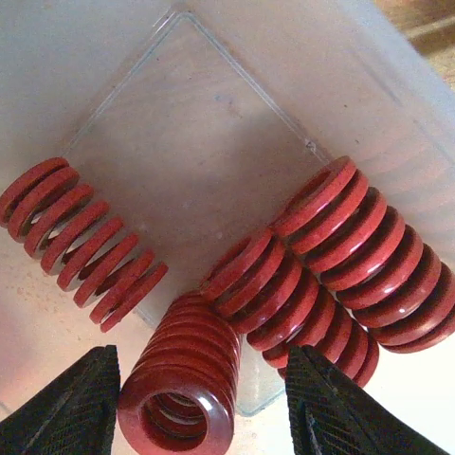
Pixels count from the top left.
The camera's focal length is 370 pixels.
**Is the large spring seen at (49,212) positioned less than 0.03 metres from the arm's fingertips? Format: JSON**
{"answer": false}

